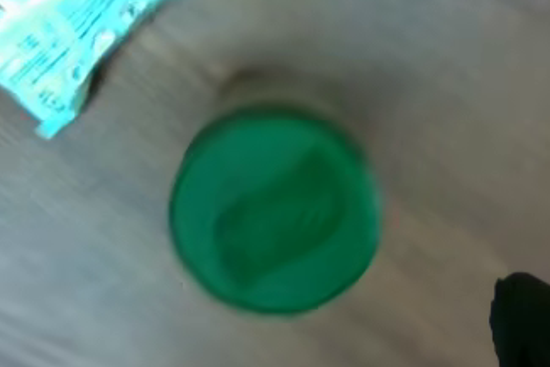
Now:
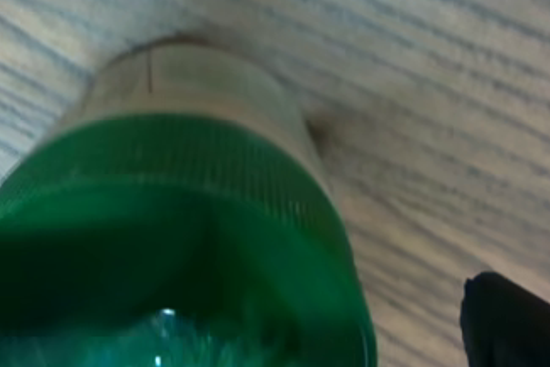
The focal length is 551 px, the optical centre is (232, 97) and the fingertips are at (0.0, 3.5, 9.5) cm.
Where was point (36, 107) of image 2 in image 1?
[183, 96]
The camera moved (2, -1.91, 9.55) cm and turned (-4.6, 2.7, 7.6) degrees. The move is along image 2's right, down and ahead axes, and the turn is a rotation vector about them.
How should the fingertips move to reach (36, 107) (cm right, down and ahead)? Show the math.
Match in image 1: (183, 96)
Lens distortion: small
With the camera's turn undone = (183, 96) rotated by (4.6, -2.7, -7.6) degrees = (154, 60)
Parallax in x = 154 - 36 = 118 px
Pixels from centre = 154 - 232 = -78 px
Depth = (focal length * move right - pixels from centre * move ahead) / parallax = (551 * 2 - (-78) * 9.55) / 118 = (1102 - (-744.9)) / 118 = 1846.9 / 118 = 15.7 cm
Right of the camera = (x - centre x) * depth / focal length = (36 - 232) * 15.7 / 551 = -5.6 cm
Down from the camera = (y - centre y) * depth / focal length = (107 - 97) * 15.7 / 551 = 0.3 cm
From the fingertips = (right, down, depth) - fingertips = (-5.6, 0.3, 15.7) - (0.0, 3.5, 9.5) = (-5.6, -3.2, 6.2) cm
Between the fingers? no
